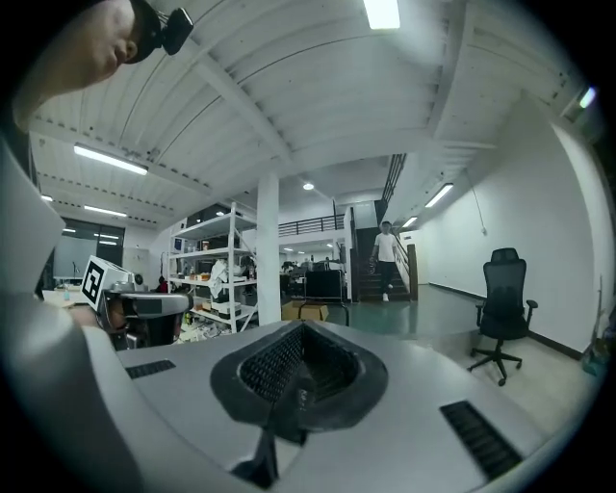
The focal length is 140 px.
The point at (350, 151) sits 5.6ft from the camera.
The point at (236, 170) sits 7.5ft from the camera.
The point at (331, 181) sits 23.7ft from the camera.
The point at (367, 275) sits 13.2ft from the camera.
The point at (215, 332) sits 6.0ft from the camera.
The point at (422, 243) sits 14.6ft from the camera.
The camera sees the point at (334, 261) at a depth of 12.6ft.
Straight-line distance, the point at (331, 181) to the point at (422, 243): 17.1ft.
